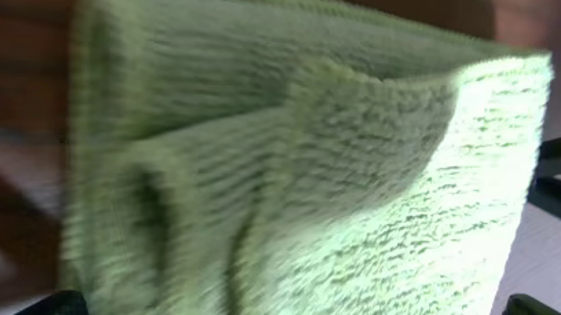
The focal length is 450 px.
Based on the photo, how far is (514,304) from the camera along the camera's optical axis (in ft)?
0.289

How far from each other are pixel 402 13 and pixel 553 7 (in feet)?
0.356

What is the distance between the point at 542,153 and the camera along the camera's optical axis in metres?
0.186

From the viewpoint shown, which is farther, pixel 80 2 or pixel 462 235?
pixel 462 235

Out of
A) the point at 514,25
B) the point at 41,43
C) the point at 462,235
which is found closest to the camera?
the point at 41,43

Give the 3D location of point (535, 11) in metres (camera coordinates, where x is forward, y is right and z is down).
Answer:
(0.199, 0.116, -0.066)

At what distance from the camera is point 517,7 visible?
189mm

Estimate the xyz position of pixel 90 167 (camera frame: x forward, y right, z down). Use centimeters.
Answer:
(9.2, -3.9, 0.2)

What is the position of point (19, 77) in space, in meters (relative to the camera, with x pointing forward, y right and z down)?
(0.089, -0.052, -0.016)

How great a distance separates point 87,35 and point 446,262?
0.124 metres

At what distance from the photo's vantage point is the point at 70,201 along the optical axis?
0.100 meters

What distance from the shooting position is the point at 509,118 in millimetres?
150

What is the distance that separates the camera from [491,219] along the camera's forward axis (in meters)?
0.162

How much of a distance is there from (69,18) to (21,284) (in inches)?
2.30

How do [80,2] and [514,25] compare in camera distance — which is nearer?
[80,2]

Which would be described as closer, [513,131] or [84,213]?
[84,213]

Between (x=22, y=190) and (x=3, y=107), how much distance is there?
0.058 feet

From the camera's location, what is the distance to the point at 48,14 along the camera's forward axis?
0.089 metres

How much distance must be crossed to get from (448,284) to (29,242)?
0.411 ft

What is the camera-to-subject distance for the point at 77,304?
3.62 inches

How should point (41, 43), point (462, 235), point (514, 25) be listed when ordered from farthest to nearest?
point (514, 25), point (462, 235), point (41, 43)

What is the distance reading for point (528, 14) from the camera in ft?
0.642
